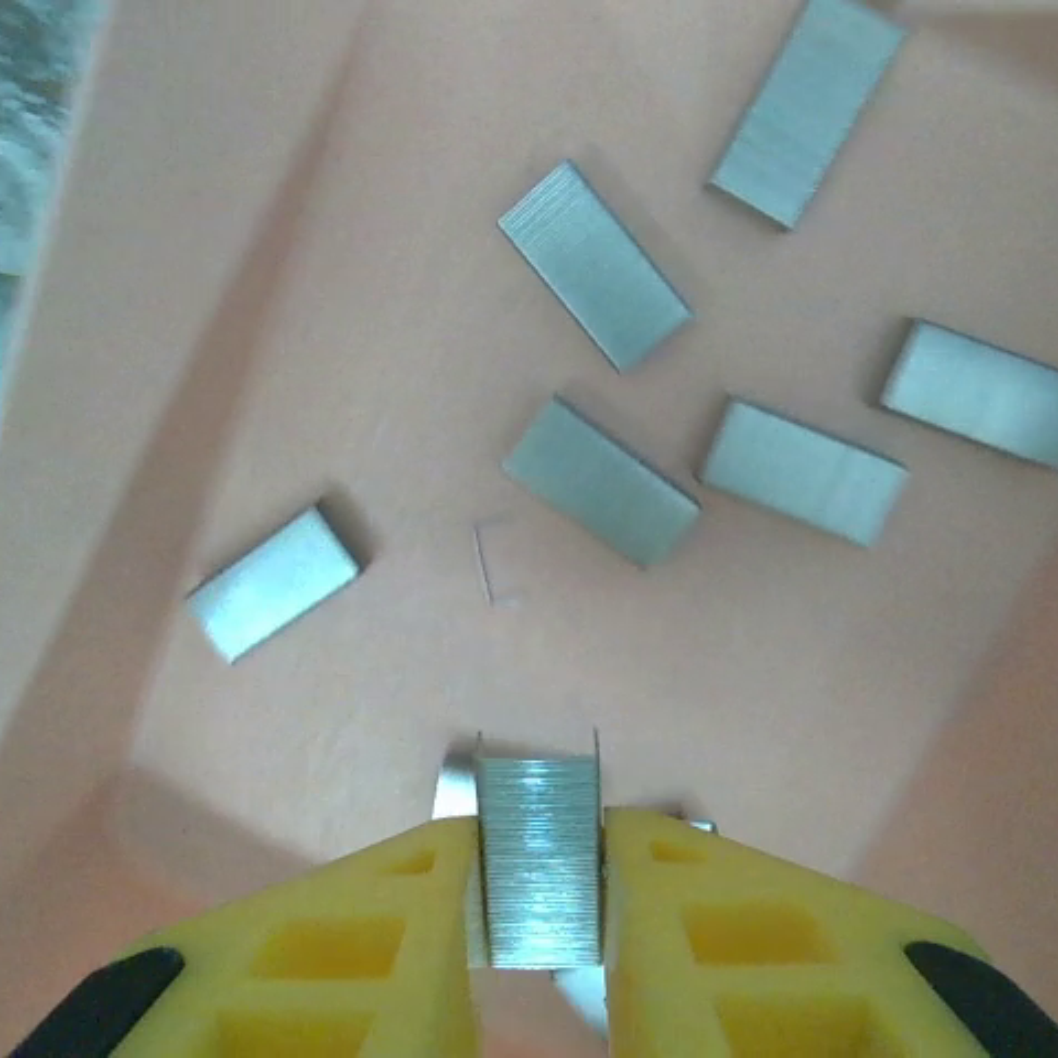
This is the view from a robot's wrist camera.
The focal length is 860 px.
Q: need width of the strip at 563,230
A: I'd say 1.2 centimeters.
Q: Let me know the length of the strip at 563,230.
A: It's about 2.6 centimeters long.
